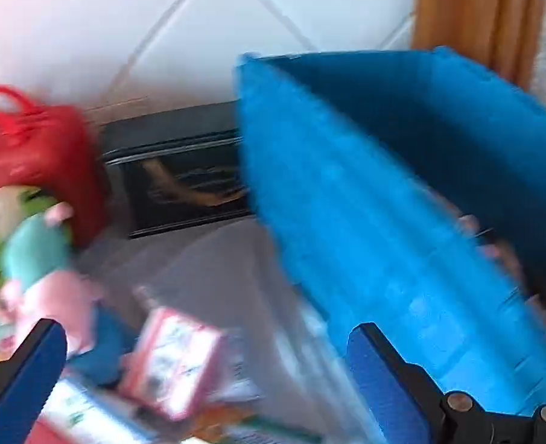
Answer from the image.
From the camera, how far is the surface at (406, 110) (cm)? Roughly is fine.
Around 62cm.
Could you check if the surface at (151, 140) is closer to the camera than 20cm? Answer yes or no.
No.
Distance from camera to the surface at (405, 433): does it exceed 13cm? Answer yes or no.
No.
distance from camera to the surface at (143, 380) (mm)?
Around 373mm.
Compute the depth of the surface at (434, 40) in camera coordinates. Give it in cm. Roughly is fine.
Around 69cm.
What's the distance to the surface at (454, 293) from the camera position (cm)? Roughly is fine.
Around 21cm.
